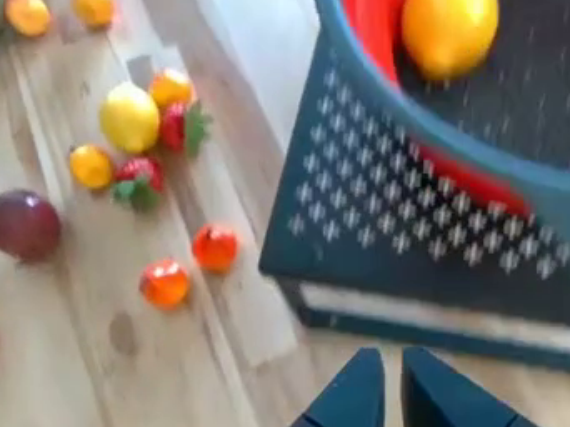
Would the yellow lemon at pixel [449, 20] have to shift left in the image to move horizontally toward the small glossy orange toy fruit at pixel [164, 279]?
Yes
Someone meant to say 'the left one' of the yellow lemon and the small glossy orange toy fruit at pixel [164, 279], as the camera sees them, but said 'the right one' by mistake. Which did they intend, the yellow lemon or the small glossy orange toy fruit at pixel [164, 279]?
The small glossy orange toy fruit
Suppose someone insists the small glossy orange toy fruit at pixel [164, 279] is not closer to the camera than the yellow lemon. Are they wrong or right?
Right
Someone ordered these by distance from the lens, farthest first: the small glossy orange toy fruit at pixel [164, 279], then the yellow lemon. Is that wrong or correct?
Correct
